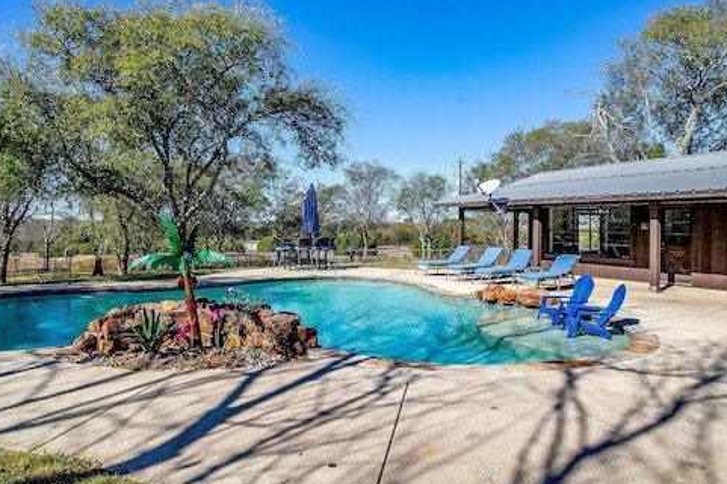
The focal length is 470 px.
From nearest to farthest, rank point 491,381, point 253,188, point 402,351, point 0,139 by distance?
point 491,381 → point 402,351 → point 0,139 → point 253,188

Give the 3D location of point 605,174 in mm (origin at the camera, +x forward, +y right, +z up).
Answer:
(16134, 8164, 2289)

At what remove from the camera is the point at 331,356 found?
5.88 meters

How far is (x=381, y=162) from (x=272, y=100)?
1635cm

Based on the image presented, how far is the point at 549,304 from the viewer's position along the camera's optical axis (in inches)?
354

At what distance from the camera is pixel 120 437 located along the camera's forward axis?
3.41 metres

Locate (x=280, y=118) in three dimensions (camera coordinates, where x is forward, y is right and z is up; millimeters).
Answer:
(15049, -2718, 4011)

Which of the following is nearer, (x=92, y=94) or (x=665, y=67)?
(x=92, y=94)

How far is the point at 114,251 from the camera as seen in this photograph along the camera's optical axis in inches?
842

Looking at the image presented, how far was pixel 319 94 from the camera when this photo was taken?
14.9 metres

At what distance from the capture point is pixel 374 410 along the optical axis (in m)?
3.97

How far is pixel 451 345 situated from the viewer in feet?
26.4

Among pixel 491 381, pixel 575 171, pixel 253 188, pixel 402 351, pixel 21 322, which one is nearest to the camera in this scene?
pixel 491 381

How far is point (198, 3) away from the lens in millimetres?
12643

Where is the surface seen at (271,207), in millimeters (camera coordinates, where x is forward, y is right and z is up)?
(27959, -5582, 2061)

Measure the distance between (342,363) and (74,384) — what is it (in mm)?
2791

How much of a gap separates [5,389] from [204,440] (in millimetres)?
2606

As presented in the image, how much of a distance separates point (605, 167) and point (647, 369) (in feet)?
45.6

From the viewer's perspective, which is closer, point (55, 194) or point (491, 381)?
point (491, 381)

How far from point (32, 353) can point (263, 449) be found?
15.0ft

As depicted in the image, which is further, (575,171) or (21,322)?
(575,171)

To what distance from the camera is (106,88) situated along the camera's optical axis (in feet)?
42.4

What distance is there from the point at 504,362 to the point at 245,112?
11.3m
